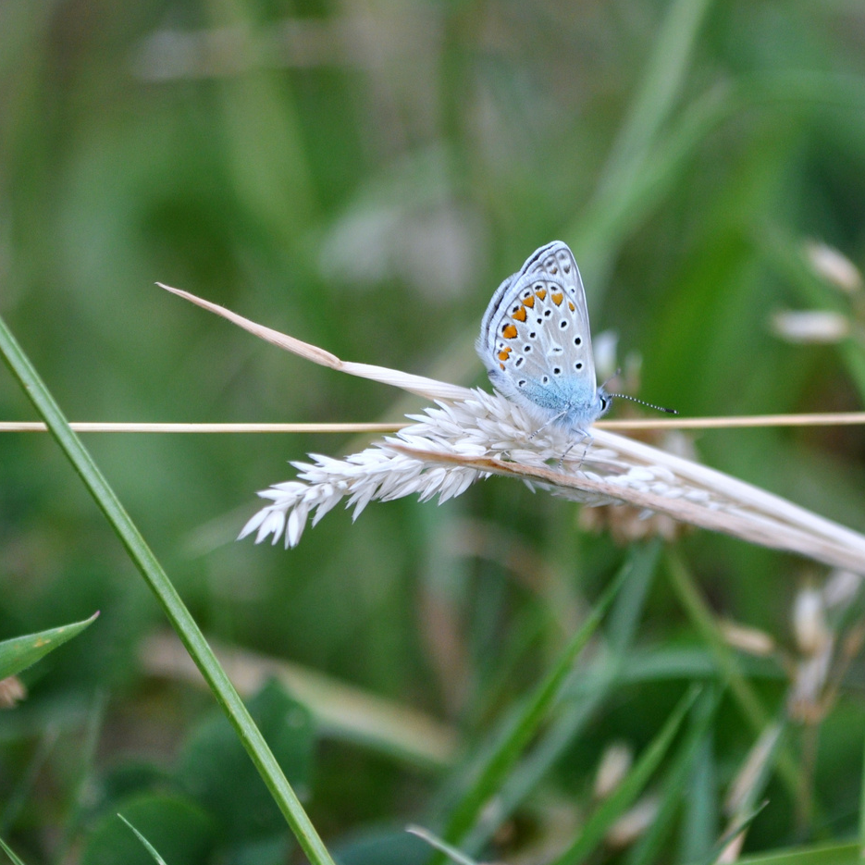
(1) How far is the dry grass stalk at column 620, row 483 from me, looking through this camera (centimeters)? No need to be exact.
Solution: 9
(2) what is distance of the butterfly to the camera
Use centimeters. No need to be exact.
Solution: 11
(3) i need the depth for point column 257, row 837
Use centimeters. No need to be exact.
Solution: 11
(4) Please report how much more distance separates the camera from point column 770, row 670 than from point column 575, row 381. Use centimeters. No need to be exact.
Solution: 3
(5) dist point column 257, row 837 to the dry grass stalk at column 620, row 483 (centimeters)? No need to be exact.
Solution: 4
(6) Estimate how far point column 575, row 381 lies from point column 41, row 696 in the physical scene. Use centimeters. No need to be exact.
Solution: 6
